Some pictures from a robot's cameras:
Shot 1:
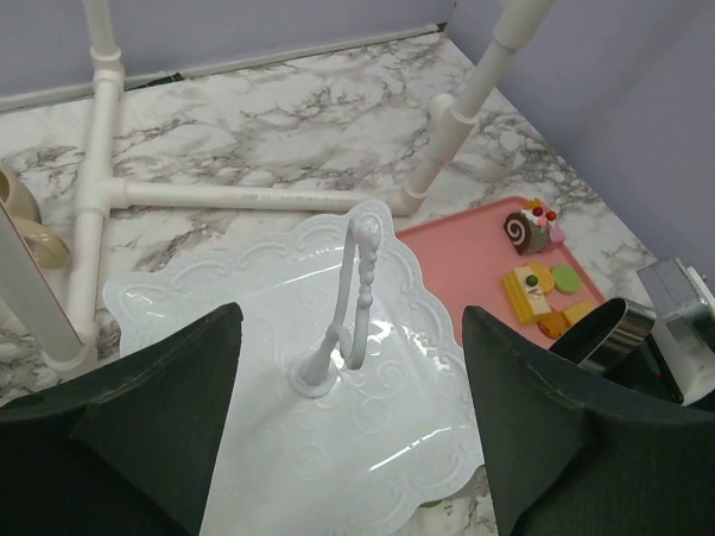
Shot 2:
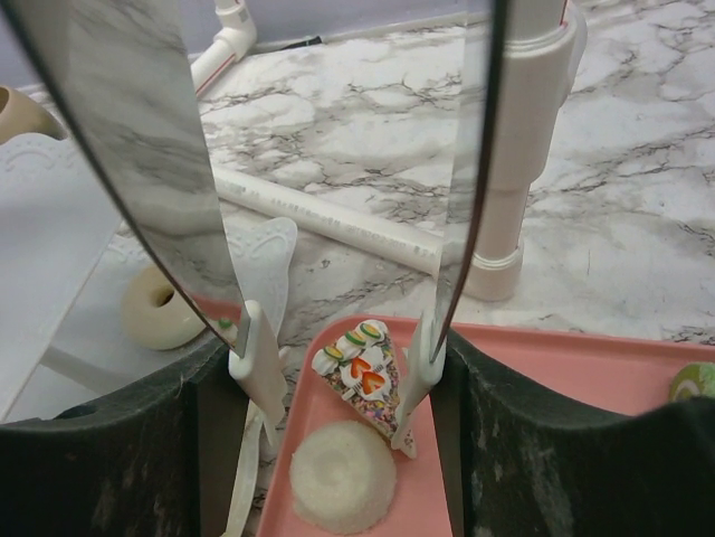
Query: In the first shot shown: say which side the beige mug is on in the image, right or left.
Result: Left
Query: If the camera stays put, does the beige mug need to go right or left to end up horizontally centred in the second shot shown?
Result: Right
